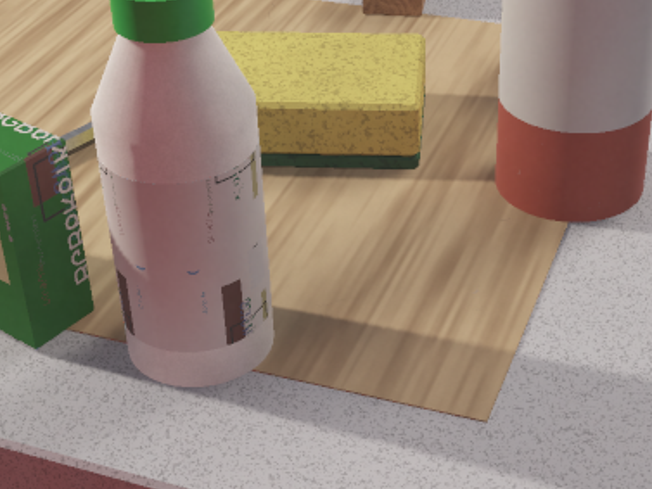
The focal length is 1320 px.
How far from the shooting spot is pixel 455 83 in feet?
2.003

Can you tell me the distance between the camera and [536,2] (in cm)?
46.9

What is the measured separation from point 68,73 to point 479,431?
1.009 feet

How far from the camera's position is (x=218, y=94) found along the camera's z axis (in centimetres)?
39.2

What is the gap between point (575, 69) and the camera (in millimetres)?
476

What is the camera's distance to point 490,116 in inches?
22.99

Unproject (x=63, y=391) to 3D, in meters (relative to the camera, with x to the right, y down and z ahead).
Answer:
(-0.088, 0.049, 0.444)

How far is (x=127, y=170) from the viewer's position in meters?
0.398

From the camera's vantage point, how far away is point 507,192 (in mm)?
525

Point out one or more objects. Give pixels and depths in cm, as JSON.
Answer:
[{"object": "sponge", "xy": [334, 97], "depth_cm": 54.0}]

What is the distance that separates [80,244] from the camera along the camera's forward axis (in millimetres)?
460

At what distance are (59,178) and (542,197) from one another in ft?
0.610

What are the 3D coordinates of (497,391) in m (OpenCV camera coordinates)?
(0.056, 0.048, 0.434)
